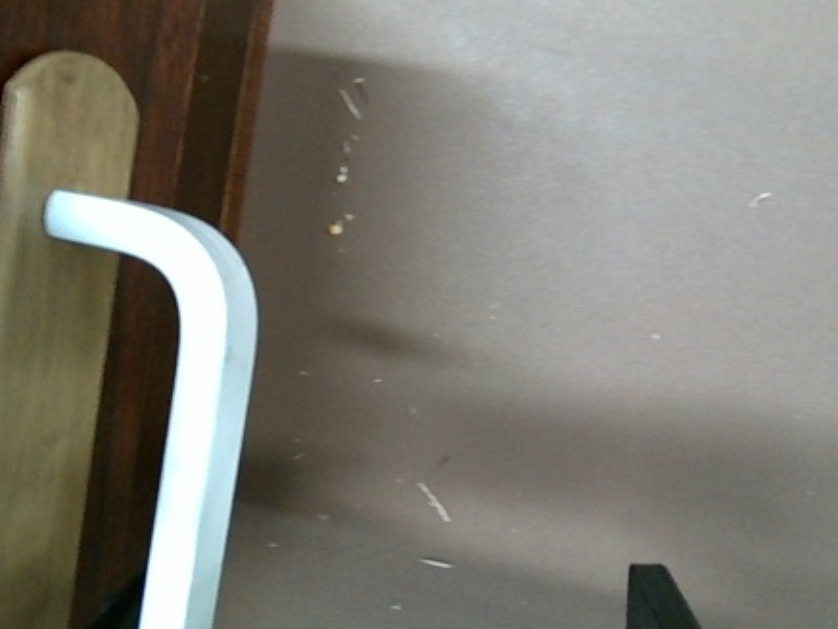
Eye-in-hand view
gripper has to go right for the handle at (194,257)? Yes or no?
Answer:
No
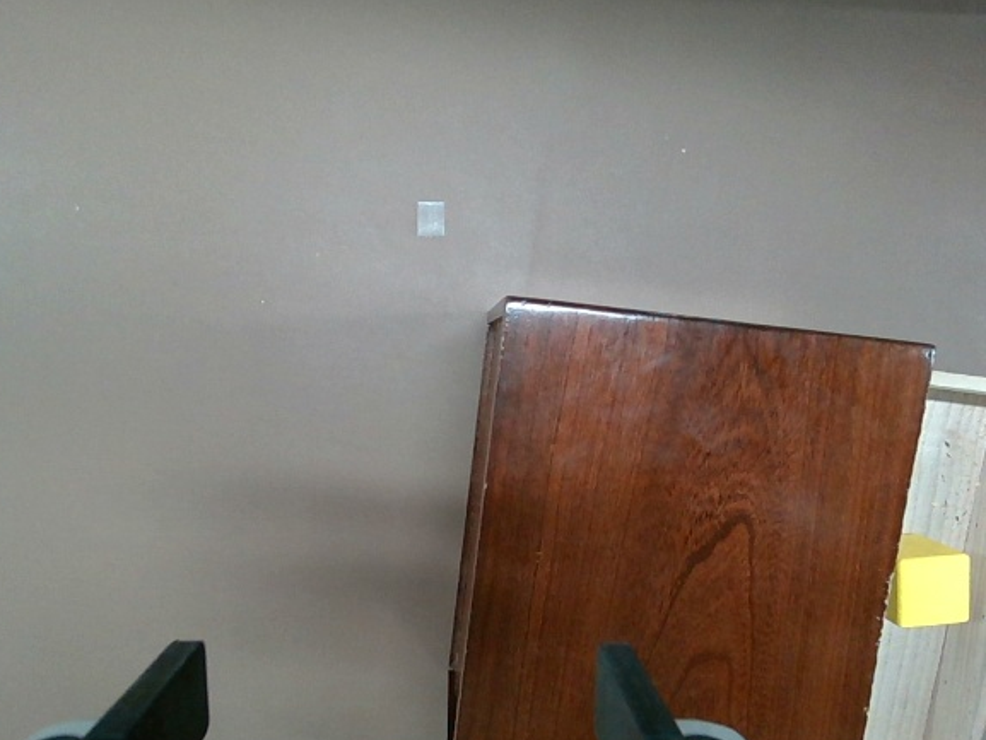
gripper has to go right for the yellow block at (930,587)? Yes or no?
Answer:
Yes
